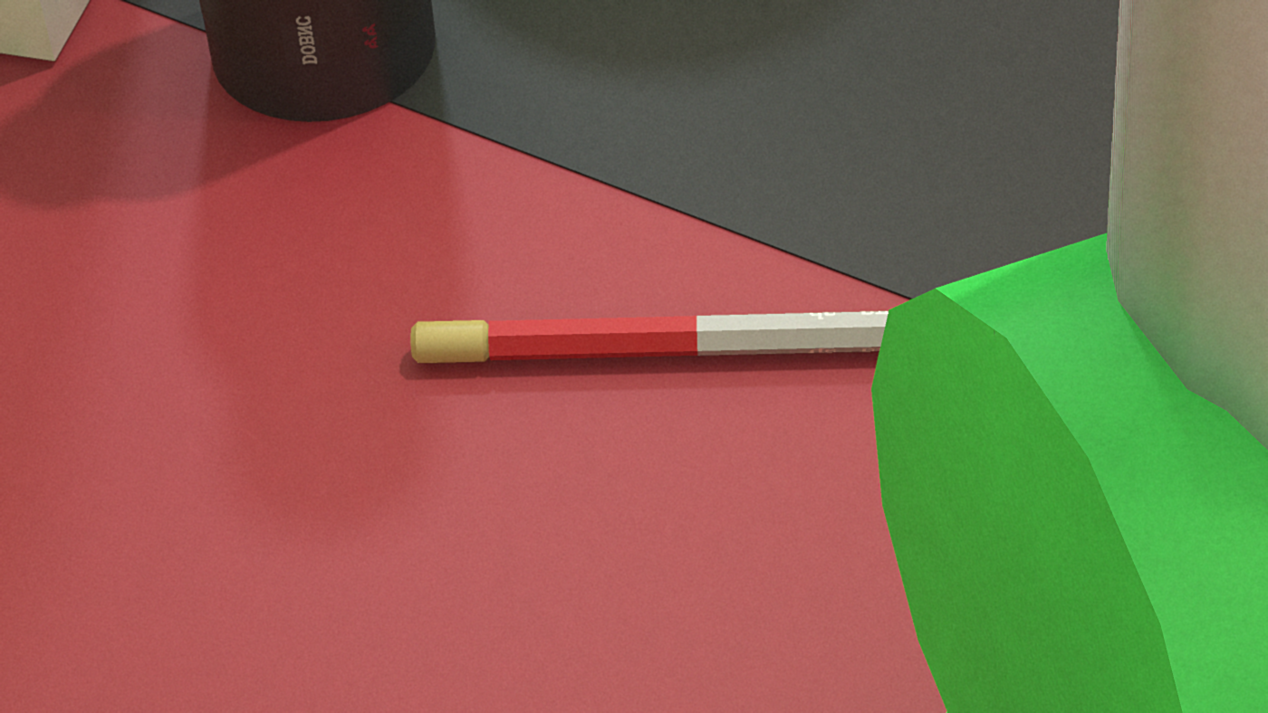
### Please report the distance between the lens and the point at (1035, 37). A rough figure will do.
22 inches

### The point at (524, 489) is it farther from camera than the point at (737, 35)?
no

### Depth-wise, the point at (1213, 344) or the point at (1098, 162): which comes first?
the point at (1213, 344)

